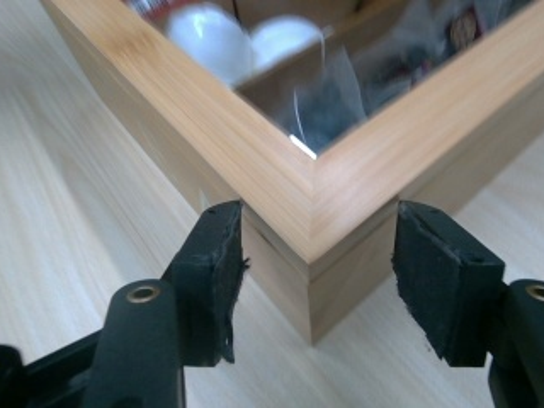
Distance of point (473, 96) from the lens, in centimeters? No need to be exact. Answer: 11 cm
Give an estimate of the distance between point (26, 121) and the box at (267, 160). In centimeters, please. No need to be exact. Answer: 24 cm
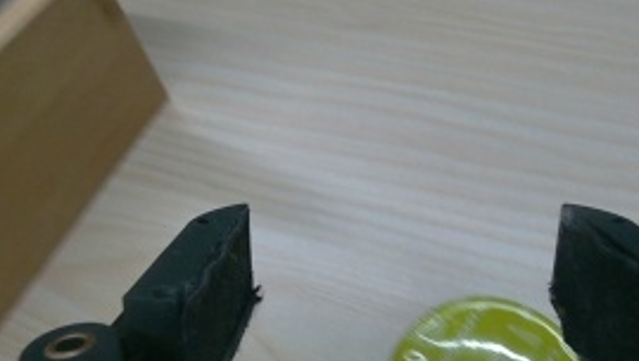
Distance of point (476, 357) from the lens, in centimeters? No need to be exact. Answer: 13 cm
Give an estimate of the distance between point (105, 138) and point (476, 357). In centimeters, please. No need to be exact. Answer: 18 cm
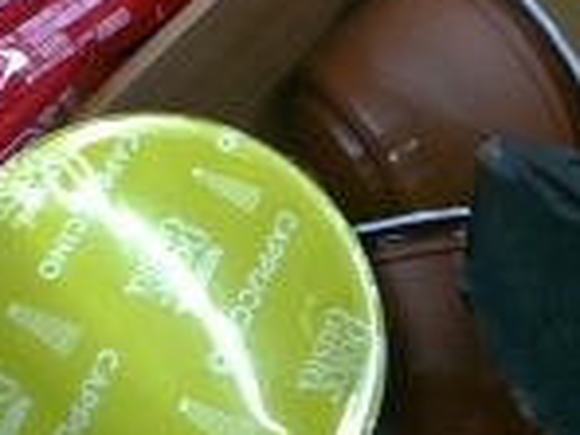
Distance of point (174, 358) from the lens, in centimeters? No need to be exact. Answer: 10 cm
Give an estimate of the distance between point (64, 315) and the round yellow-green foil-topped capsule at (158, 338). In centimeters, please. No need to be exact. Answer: 1 cm
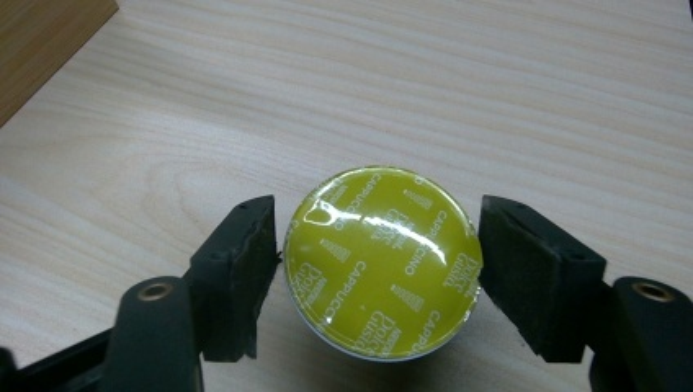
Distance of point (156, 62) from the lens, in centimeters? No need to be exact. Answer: 17 cm
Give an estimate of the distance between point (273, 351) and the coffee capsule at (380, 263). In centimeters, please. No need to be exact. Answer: 6 cm
